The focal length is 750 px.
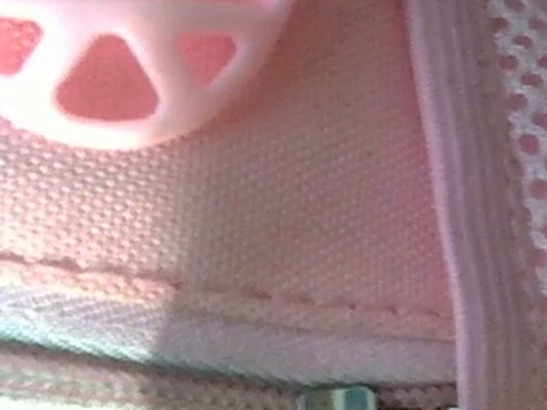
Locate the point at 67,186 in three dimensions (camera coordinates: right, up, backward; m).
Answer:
(-0.018, 0.002, -0.071)

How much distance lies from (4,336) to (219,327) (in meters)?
0.019

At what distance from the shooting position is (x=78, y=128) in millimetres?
68

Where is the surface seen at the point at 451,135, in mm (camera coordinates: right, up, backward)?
(18, 7, -76)

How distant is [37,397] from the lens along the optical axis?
7.4cm

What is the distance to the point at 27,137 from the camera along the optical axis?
0.070 m

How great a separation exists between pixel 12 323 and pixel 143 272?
1.2 cm

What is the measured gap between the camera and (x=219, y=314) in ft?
0.239

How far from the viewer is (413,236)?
0.251 ft

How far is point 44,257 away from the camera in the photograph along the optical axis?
70 millimetres

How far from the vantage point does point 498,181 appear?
7.5cm

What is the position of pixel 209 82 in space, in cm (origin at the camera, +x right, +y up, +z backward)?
(-0.6, 1.1, -6.9)

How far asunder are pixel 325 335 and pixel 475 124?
2.7cm

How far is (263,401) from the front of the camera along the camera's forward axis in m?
0.076

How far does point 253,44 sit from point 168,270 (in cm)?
2.2

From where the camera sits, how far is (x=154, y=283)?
0.072m
